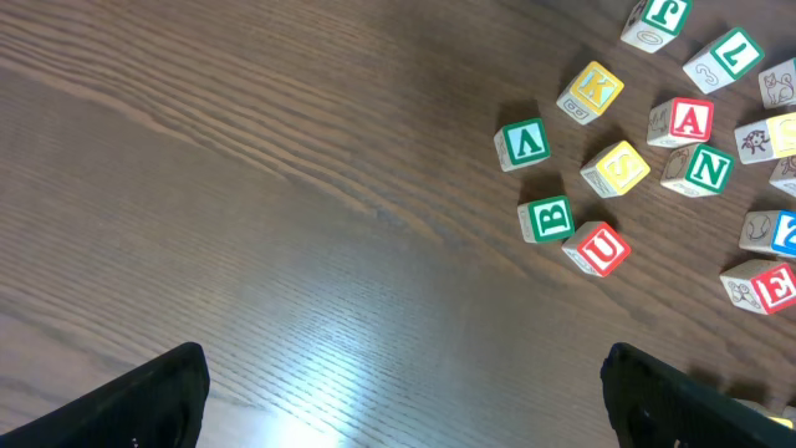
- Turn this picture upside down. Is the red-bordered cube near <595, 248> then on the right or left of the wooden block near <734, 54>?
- Right.
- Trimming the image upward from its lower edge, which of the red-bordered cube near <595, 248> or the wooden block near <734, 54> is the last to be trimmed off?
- The wooden block.
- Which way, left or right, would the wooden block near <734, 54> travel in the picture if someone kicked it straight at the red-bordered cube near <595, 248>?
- Left.
